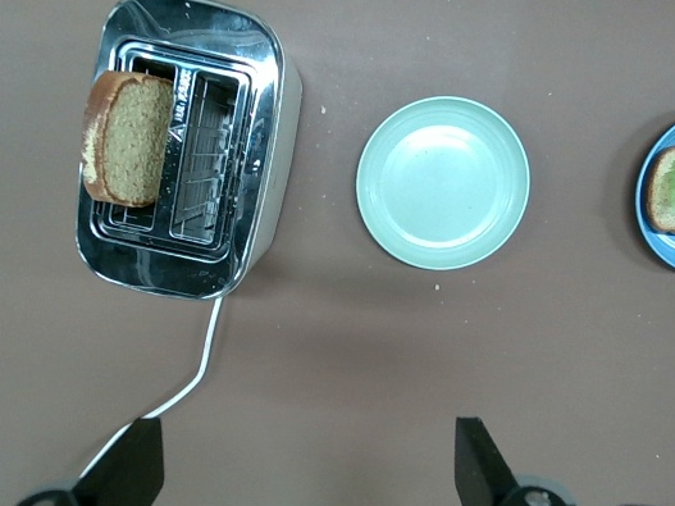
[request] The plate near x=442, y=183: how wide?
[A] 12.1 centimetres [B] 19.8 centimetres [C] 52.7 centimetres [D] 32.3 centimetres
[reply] [B] 19.8 centimetres
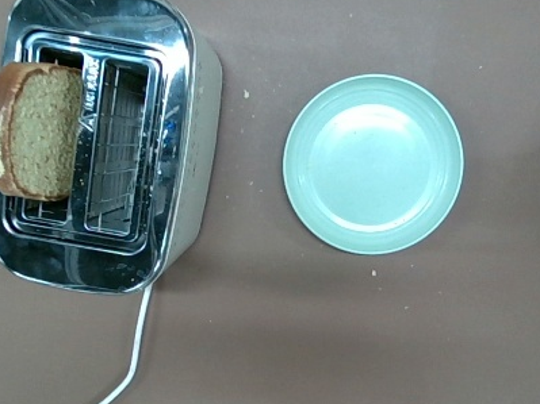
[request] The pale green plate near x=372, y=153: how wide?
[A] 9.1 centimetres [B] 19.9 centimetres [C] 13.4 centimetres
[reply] [B] 19.9 centimetres
